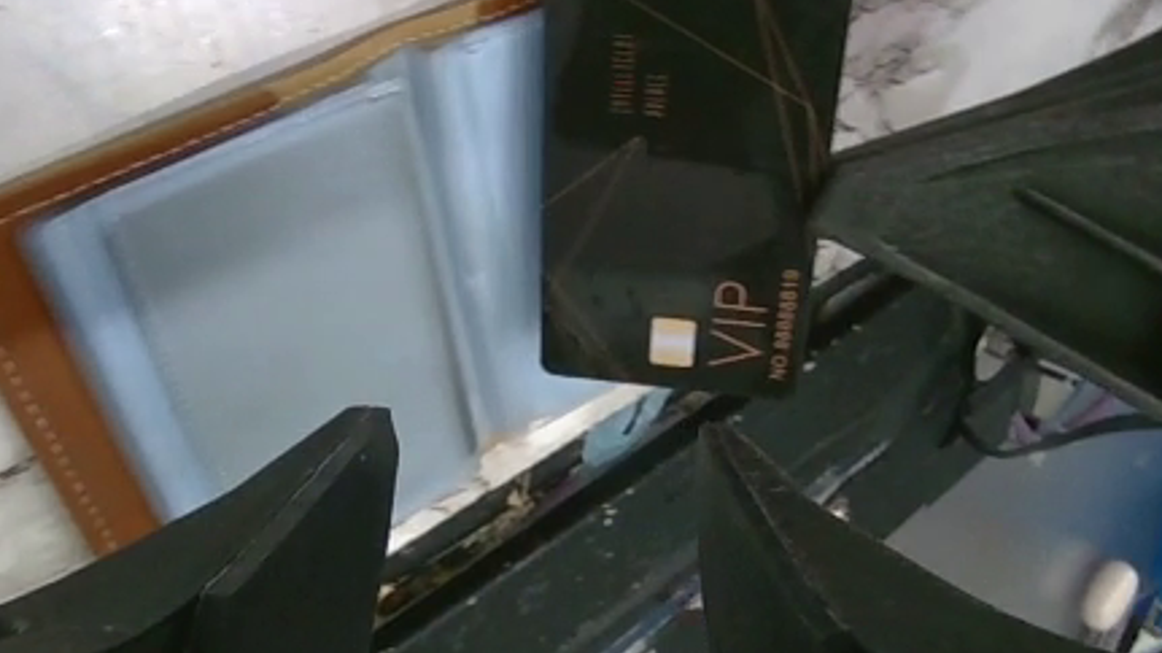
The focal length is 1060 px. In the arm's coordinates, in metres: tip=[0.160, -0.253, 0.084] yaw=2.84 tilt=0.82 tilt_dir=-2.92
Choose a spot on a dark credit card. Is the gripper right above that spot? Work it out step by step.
Dark credit card: at (686, 168)
Spot straight below the gripper: (312, 301)
Error right in the picture ≈ 0.063 m
Error up in the picture ≈ 0.016 m
Picture right, in the arm's axes = (cos(yaw), sin(yaw)) = (cos(2.84), sin(2.84)) = (-0.955, 0.297)
Picture up, in the arm's axes = (-sin(yaw), cos(yaw)) = (-0.297, -0.955)
Move = error right × picture right + error up × picture up = 0.063 × (-0.955, 0.297) + 0.016 × (-0.297, -0.955) = (-0.065, 0.003) m
Target = tip + move = (0.160, -0.253) + (-0.065, 0.003) = (0.095, -0.250) m
Length of the move = √((-0.065)² + 0.003²) = 0.065 m
Lined up (within 0.02 m)? 0.065 ≥ 0.02, so no
